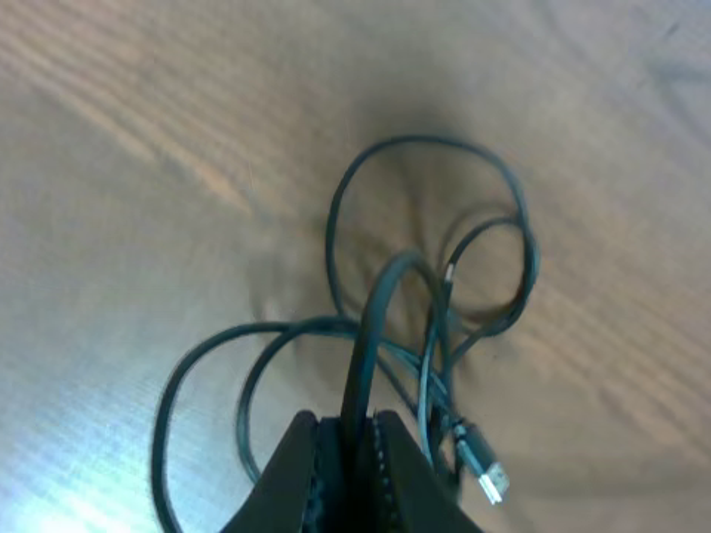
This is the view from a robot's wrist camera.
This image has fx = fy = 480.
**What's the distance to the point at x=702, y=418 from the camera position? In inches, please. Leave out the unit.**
12.6

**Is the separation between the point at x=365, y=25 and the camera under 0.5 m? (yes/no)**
yes

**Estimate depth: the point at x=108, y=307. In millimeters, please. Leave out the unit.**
250

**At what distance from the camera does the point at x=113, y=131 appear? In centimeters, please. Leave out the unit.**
26.5

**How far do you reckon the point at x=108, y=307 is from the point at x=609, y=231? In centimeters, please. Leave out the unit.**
31.4

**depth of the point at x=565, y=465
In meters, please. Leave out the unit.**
0.292

